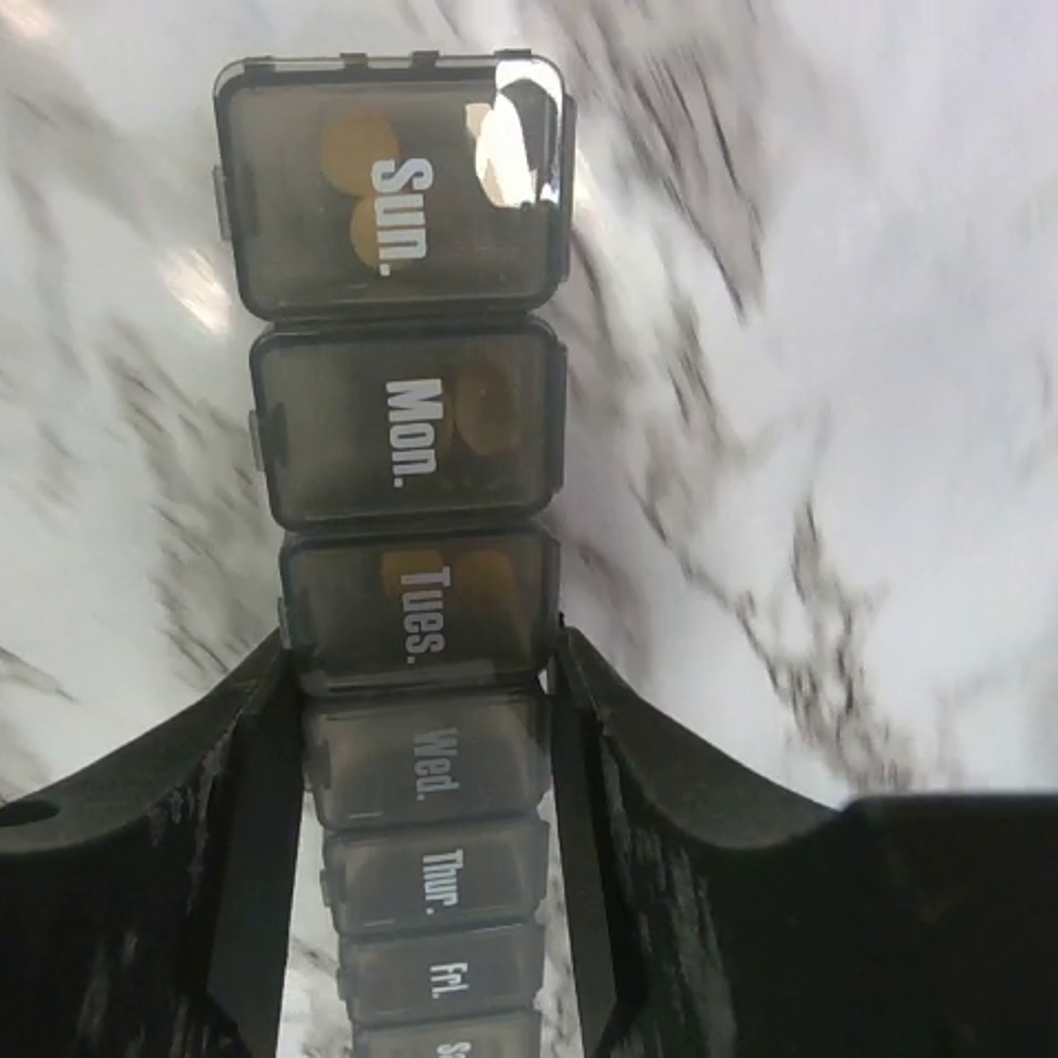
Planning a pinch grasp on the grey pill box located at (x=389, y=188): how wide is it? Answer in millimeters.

29mm

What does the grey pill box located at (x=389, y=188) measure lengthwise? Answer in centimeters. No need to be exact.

4cm

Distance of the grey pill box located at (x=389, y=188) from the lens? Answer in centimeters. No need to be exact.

10cm

